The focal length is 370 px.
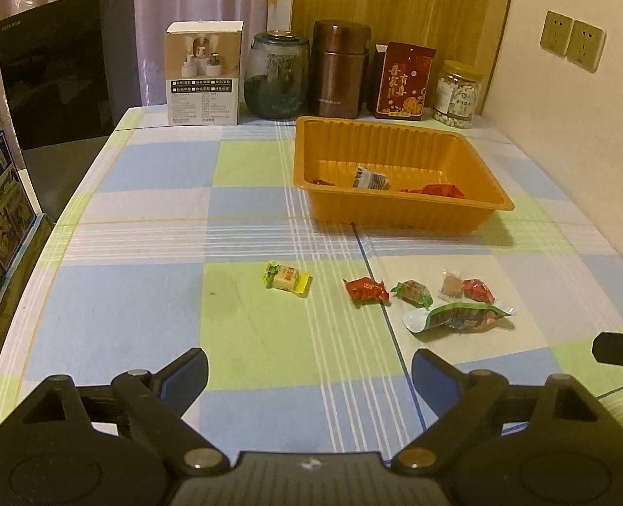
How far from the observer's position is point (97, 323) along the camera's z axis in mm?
304

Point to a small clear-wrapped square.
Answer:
(451, 284)

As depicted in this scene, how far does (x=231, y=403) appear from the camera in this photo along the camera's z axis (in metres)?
0.267

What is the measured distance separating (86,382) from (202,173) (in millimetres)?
340

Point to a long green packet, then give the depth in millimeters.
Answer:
[460, 318], 323 millimeters

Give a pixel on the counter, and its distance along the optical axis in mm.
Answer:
(149,307), 327 mm

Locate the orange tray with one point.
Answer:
[467,170]

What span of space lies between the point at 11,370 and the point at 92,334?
0.100m

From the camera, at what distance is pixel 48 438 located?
0.175 ft

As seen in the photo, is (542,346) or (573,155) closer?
(542,346)

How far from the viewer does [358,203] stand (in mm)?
415

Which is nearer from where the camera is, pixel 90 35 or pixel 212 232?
pixel 212 232

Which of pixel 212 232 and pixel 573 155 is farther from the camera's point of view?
pixel 573 155

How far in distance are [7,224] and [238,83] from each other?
66.2 cm

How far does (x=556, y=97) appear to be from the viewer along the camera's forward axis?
1.891ft

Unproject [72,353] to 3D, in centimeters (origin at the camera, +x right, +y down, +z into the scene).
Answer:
(-22.1, 9.1, 27.6)

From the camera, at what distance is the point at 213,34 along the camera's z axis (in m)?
0.518

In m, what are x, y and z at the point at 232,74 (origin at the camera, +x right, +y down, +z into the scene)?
(-0.138, -0.313, 0.575)

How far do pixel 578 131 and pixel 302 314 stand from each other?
632mm

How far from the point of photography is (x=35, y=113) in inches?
27.02

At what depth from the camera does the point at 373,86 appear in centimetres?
70.1
